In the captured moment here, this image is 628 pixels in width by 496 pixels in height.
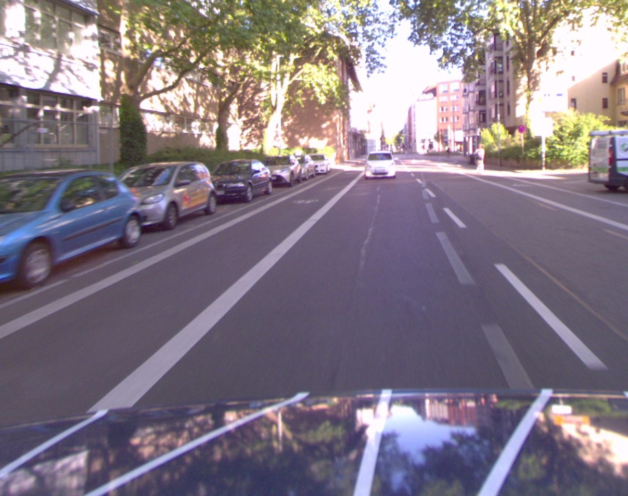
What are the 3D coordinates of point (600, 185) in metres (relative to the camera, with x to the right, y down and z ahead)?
(9.75, -2.00, 14.73)

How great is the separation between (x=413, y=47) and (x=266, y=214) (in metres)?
34.6

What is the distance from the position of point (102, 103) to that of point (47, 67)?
4.79 m

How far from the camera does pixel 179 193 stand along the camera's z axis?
37.5 ft

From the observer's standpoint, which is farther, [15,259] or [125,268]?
[125,268]

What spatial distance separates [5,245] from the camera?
6306 millimetres

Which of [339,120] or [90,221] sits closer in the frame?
[90,221]

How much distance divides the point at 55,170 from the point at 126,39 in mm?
5367

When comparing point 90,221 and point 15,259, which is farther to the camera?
point 90,221

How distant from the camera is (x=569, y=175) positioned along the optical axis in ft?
79.7

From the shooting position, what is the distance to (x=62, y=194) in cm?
745

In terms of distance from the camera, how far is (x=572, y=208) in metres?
11.7

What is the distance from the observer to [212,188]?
13.3 metres

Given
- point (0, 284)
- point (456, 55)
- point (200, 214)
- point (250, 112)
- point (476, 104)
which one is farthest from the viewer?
point (476, 104)

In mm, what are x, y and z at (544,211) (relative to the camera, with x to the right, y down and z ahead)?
(5779, -847, 11157)

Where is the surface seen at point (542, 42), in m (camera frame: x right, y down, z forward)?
(16.12, -14.20, 29.39)

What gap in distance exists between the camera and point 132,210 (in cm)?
899

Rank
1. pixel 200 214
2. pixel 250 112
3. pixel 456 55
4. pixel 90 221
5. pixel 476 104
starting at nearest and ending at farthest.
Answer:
pixel 90 221 < pixel 200 214 < pixel 456 55 < pixel 250 112 < pixel 476 104

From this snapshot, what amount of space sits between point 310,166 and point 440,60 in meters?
23.5

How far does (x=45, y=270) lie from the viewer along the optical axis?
22.7ft

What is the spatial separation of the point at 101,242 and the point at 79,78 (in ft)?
53.4

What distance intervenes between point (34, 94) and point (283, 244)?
15260 millimetres

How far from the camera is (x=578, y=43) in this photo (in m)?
34.7
